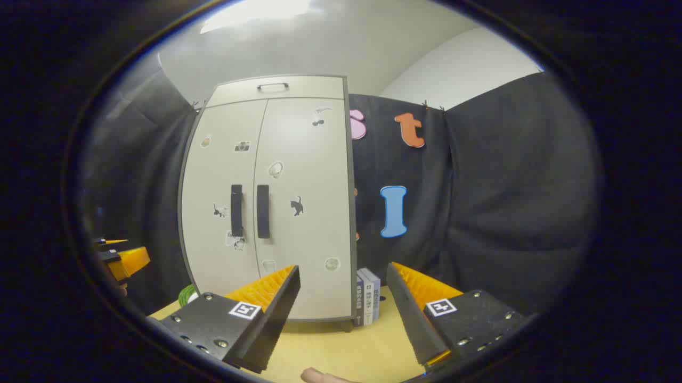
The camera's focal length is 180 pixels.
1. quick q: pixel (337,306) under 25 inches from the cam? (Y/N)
Y
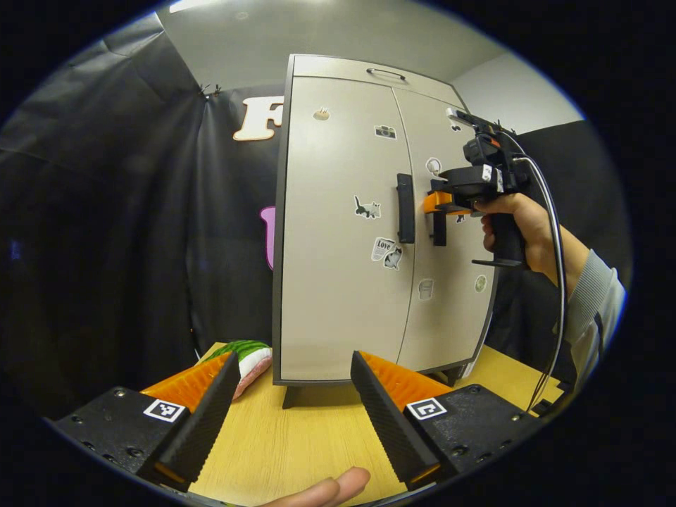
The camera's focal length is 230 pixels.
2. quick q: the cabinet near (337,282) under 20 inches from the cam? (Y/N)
Y
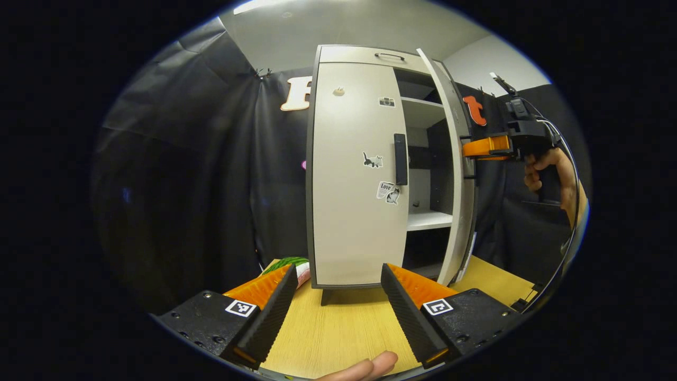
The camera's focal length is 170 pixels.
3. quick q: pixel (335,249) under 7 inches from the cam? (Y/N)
N
